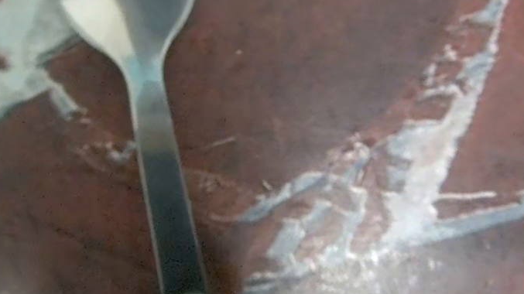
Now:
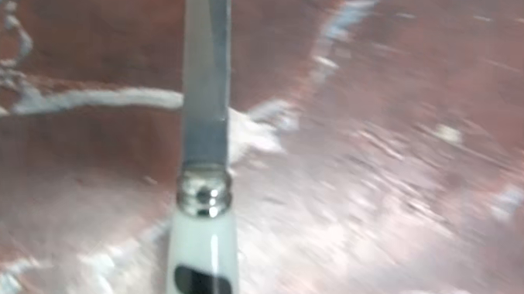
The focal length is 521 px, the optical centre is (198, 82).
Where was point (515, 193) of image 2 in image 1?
out of view
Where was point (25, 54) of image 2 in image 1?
out of view
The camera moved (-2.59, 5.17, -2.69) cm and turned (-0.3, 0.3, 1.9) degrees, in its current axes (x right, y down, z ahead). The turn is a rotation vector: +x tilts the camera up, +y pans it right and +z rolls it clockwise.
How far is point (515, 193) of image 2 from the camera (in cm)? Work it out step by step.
Match in image 1: out of view, so can't triangulate
Depth by eye ≈ 13.8 cm
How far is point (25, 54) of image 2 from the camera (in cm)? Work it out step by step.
Match in image 1: out of view, so can't triangulate
Depth by eye ≈ 11.8 cm
